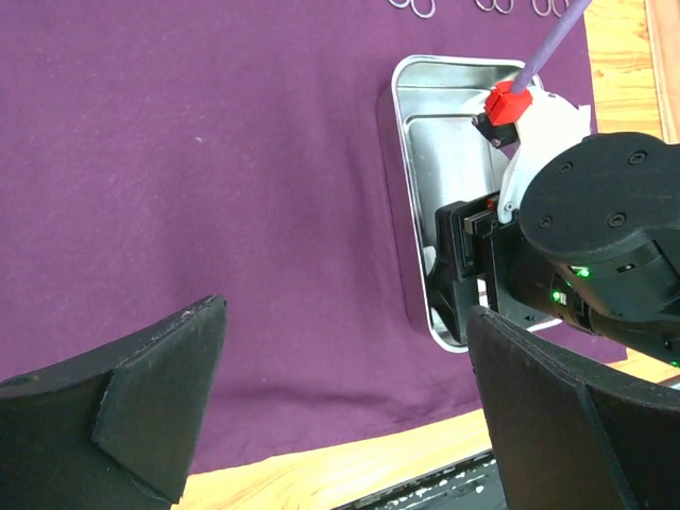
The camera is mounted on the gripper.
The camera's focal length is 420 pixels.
more distant of pixel 79,383 / pixel 214,38 = Pixel 214,38.
nearer of pixel 317,266 and pixel 31,488 = Pixel 31,488.
depth at pixel 387,116 = 0.338 meters.
pixel 462,197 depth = 0.391 meters.
straight-line distance pixel 214,38 to pixel 462,197 = 0.250 meters.
pixel 489,82 depth estimate = 0.386 meters.
pixel 489,82 → pixel 387,116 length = 0.122 meters.
pixel 31,488 ↔ pixel 317,266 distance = 0.272 meters.
